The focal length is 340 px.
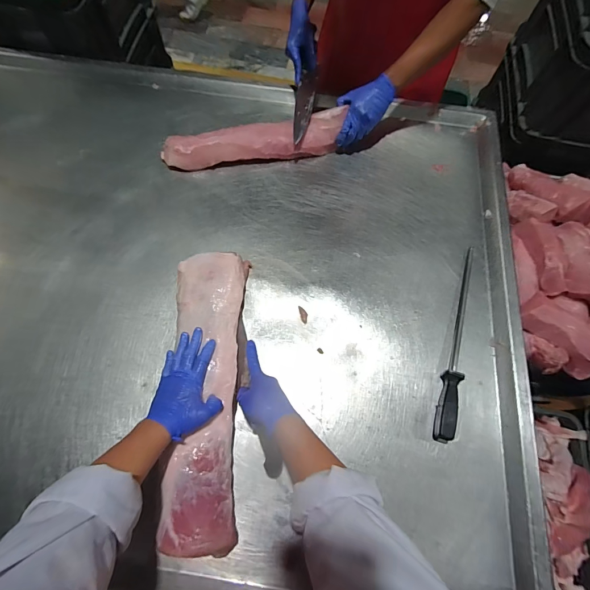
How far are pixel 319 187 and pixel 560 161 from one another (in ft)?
2.806

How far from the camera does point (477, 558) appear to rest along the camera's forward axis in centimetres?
54.0

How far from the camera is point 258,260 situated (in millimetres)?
732

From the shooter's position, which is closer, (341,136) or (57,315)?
(57,315)

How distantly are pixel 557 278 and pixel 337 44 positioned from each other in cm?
79.5

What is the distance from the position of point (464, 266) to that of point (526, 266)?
0.230m

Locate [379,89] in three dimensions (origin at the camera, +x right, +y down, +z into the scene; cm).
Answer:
(19.5, -47.3, 77.1)

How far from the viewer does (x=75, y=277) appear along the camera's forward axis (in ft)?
2.302

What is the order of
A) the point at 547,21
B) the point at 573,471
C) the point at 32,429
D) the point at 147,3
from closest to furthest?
the point at 32,429, the point at 573,471, the point at 547,21, the point at 147,3

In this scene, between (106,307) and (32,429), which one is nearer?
(32,429)

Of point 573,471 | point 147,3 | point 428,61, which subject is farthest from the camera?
point 147,3

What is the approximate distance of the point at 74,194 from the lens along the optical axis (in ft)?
2.626

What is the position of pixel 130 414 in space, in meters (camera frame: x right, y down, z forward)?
(-0.298, 0.216, 0.607)

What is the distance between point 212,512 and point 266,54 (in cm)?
253.9

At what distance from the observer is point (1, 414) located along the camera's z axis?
0.590 meters

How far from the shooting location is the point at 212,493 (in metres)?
0.522

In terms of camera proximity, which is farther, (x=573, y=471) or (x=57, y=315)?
(x=573, y=471)

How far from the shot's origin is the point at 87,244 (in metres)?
0.738

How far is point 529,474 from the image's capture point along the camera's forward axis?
568mm

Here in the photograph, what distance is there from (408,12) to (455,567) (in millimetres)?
1103

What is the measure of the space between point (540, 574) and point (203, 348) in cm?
63.7

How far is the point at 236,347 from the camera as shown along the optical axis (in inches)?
24.33

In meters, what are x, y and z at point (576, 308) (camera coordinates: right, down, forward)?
(0.684, 0.034, 0.814)
